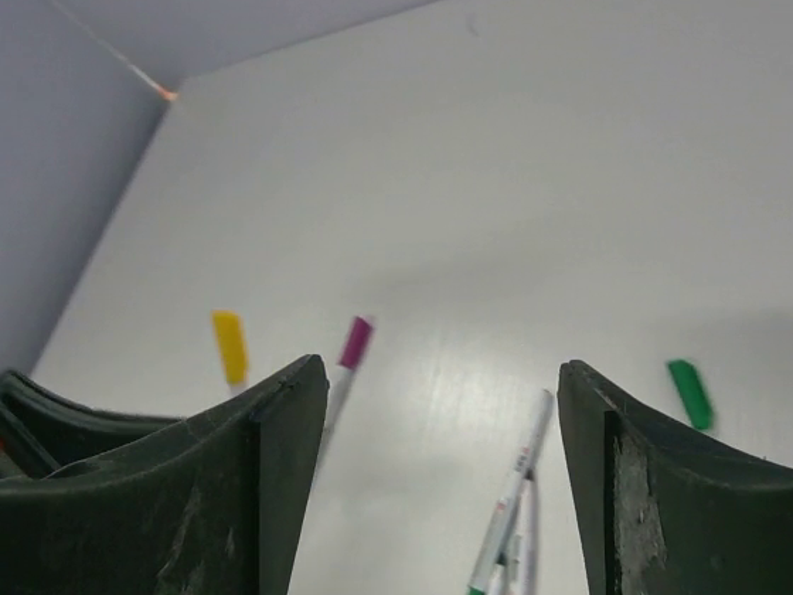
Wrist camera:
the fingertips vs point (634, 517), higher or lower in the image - higher
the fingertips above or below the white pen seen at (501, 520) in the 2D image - above
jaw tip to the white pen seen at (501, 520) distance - 214 millimeters
